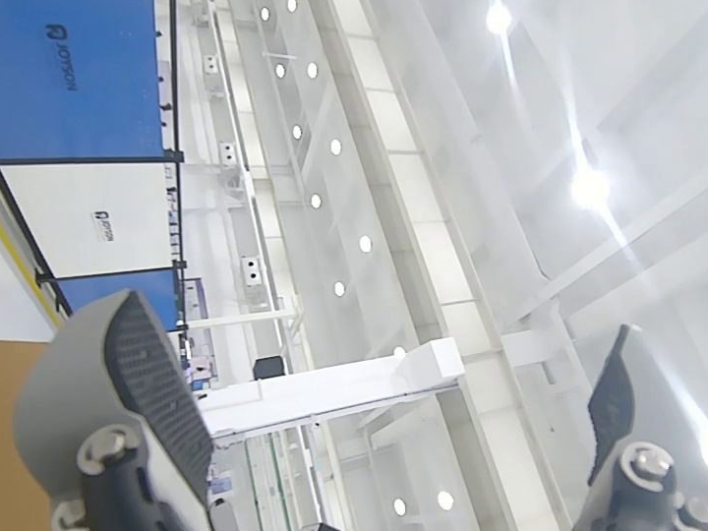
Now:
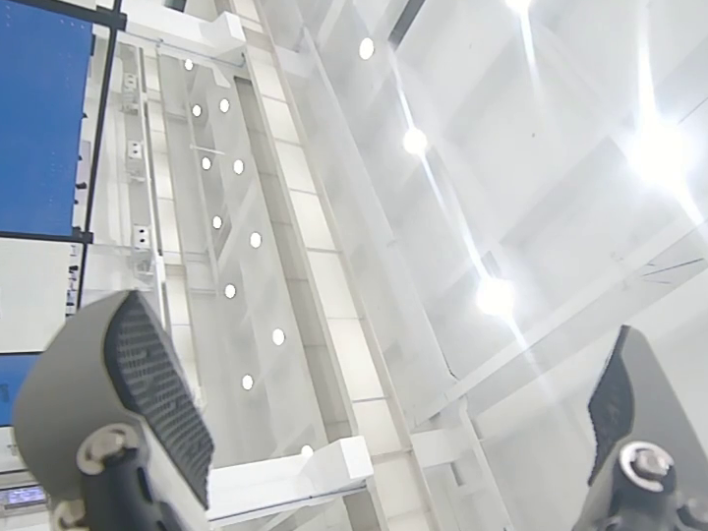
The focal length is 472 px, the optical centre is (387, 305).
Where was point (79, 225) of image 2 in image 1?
[169, 147]
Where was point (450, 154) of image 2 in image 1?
[540, 30]
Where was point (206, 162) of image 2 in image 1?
[281, 69]
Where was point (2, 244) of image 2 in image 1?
[102, 171]
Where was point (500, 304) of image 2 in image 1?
[596, 197]
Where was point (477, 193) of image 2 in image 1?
[573, 71]
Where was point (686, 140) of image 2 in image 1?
out of view
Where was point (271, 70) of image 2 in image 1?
out of view
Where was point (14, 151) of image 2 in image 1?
[97, 76]
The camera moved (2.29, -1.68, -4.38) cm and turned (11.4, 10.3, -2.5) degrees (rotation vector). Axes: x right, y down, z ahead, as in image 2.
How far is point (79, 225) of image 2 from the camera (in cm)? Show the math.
Same point in image 1: (169, 147)
Lens distortion: too large to triangulate
Estimated depth ≈ 277.8 cm
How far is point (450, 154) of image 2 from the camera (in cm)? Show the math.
Same point in image 1: (540, 30)
Lens distortion: small
Corrected for the turn = (540, 30) rotated by (-11.4, -10.3, 2.5) degrees = (450, 156)
Parallax in y = 156 − 154 = 2 px, too small to triangulate
Estimated depth ≈ 476.7 cm
